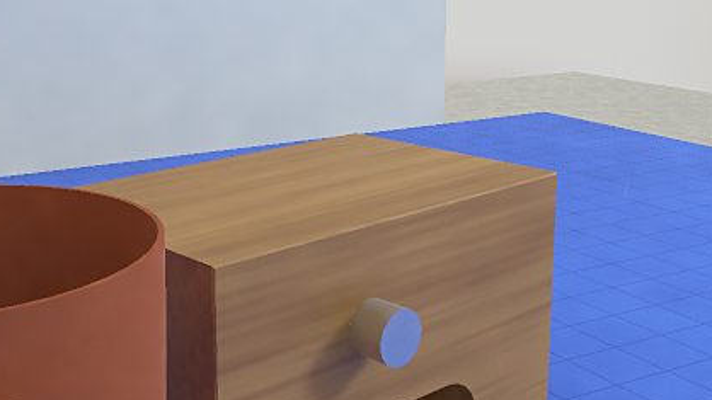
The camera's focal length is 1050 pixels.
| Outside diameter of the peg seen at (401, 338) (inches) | 0.5 |
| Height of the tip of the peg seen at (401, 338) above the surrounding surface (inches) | 0.4 |
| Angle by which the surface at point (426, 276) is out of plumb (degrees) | 0 |
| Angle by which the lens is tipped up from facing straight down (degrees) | 75 |
